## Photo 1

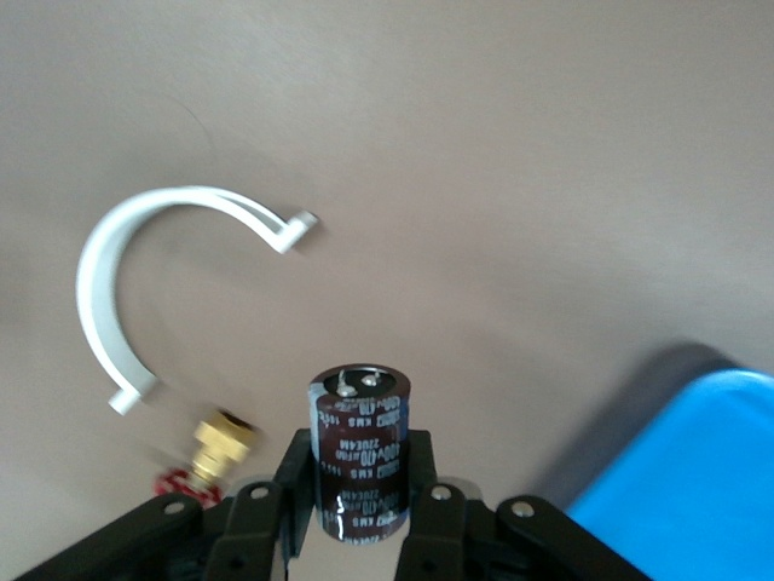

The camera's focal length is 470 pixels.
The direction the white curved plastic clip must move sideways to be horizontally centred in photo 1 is right.
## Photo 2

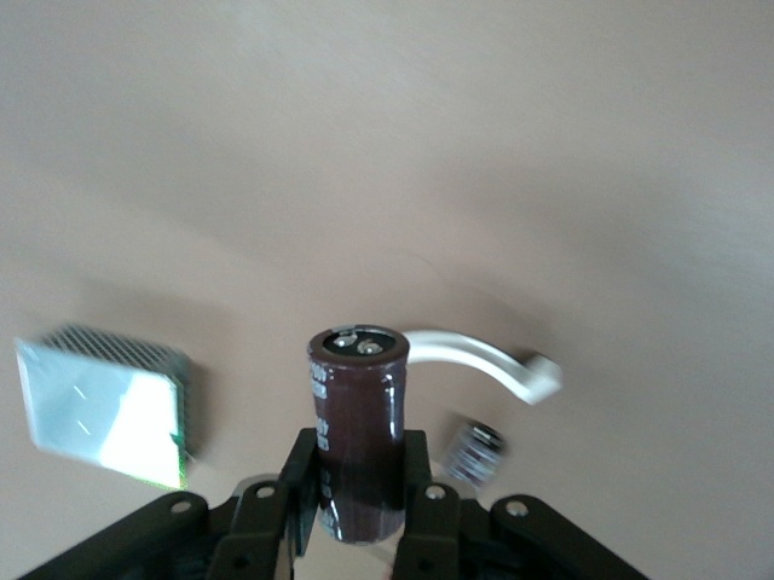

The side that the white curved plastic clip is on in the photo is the right.
